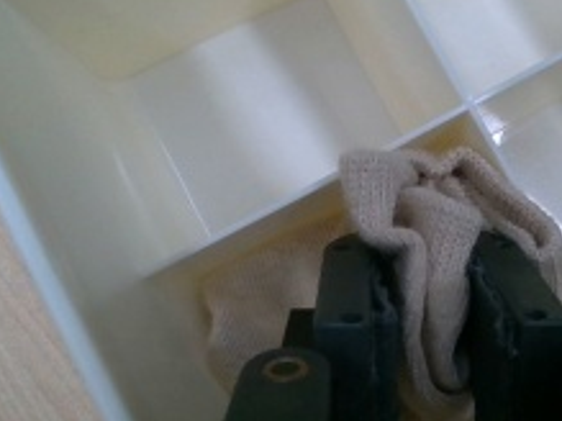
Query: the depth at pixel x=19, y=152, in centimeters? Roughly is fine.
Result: 8 centimeters
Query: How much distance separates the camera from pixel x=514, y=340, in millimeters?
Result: 67 millimeters
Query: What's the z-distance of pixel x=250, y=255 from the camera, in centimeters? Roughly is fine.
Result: 10 centimeters
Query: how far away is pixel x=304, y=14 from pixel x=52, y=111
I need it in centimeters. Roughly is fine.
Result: 7 centimeters
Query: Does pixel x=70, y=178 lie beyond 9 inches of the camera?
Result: no
